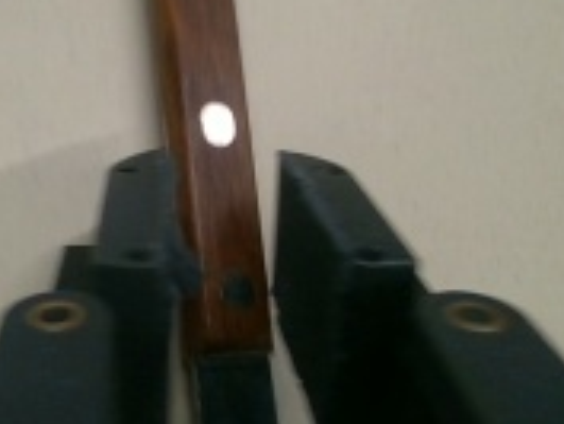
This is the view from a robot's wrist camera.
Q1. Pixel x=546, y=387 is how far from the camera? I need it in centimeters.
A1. 6.7cm

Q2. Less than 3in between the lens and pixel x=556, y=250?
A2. No

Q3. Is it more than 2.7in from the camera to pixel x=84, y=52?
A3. Yes

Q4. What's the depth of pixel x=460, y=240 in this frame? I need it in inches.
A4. 5.8in

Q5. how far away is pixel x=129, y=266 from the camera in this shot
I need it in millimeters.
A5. 72mm

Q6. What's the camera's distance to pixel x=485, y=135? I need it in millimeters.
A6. 160mm

